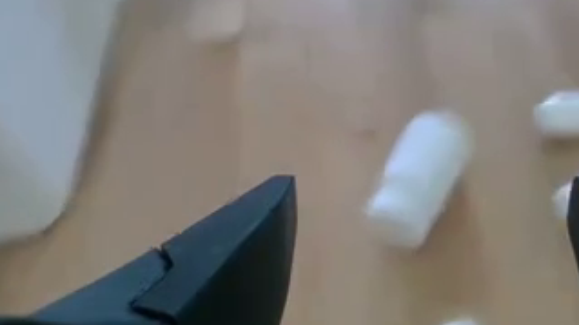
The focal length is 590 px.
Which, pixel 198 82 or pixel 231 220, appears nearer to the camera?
pixel 231 220

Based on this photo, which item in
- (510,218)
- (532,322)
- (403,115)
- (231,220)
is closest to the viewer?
(231,220)

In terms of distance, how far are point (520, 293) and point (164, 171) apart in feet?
0.775

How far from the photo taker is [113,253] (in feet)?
1.237

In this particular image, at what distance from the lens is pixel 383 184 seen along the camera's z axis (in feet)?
1.104

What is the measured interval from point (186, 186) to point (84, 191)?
0.069 m

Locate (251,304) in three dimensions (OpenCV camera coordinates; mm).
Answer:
(-5, 20, 86)

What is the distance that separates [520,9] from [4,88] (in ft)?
1.176

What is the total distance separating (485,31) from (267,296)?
38.9 centimetres

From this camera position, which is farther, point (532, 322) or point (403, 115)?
point (403, 115)

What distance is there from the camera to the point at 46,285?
1.223 feet

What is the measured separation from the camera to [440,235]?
1.119 ft

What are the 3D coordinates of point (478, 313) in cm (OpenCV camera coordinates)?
(10.1, 8.0, 31.1)

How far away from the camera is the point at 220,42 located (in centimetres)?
47.3

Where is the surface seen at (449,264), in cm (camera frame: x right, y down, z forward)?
(9.0, 5.7, 33.0)

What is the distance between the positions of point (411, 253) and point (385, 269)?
0.058 ft

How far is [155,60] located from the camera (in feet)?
1.556

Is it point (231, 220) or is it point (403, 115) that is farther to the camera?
point (403, 115)

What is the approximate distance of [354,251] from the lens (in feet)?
1.135

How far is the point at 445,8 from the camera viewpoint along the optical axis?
45.3 cm

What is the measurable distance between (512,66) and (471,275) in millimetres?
165

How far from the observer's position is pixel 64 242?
0.389 meters

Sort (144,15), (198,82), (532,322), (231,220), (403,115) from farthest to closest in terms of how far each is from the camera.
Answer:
(144,15) > (198,82) > (403,115) > (532,322) > (231,220)
